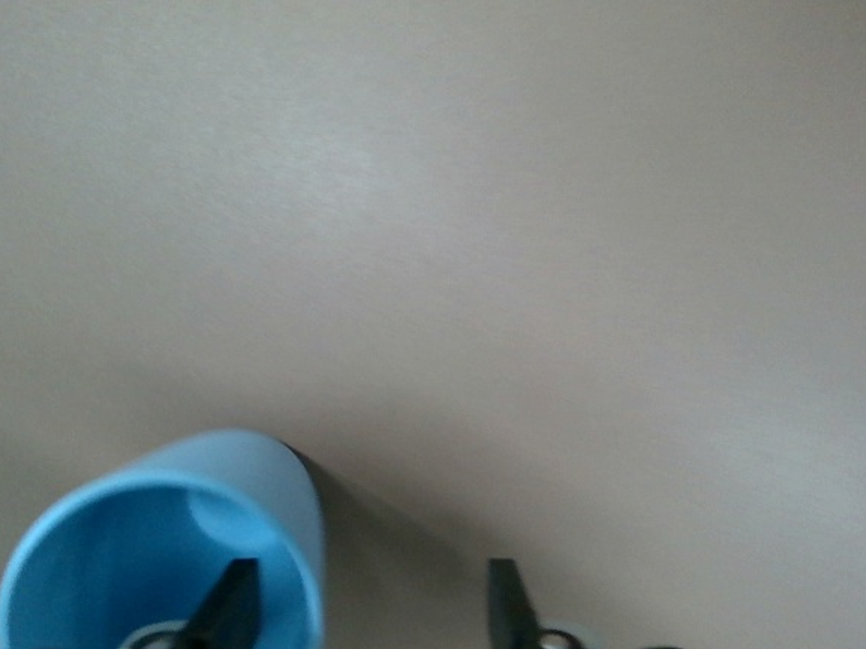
Depth-wise, along the approach, the light-blue cup near column 126, row 555 lies in front of the fingers by 2.8 cm.
Measured left/right from the fingertips, the light-blue cup near column 126, row 555 sits 8.4 cm left.
